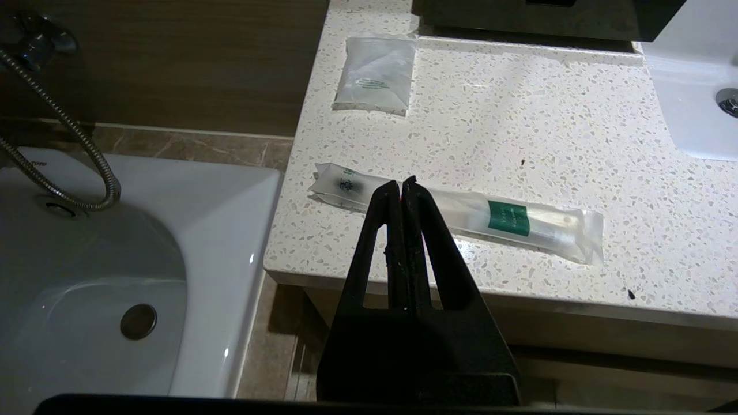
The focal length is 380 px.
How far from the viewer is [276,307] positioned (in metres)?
0.50

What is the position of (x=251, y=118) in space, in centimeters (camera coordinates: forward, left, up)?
(59.8, 18.8, 15.0)

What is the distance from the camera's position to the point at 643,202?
11.09 inches

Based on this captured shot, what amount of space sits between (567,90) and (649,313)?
0.20 meters

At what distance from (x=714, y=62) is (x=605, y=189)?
20.5cm

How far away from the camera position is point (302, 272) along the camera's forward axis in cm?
26.3

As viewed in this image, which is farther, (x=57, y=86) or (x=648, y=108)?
(x=57, y=86)

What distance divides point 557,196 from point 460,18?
0.19 metres

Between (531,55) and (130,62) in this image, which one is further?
(130,62)

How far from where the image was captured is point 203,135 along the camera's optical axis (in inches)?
25.27

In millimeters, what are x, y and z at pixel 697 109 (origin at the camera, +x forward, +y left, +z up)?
(325, -289, 90)

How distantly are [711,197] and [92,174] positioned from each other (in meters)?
0.75

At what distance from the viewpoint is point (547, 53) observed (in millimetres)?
357

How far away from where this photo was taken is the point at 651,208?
0.28m

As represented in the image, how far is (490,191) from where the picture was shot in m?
0.29

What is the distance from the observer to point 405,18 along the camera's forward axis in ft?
1.25

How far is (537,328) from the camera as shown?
31.4 centimetres

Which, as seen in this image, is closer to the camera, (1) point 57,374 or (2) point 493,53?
(2) point 493,53

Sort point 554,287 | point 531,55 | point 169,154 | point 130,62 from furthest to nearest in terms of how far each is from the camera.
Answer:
point 169,154, point 130,62, point 531,55, point 554,287

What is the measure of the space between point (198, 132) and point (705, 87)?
67.3cm

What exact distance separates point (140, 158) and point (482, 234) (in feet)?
1.82

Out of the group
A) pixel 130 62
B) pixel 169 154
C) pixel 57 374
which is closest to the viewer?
pixel 130 62

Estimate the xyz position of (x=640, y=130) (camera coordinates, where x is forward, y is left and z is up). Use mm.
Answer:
(313, -229, 69)
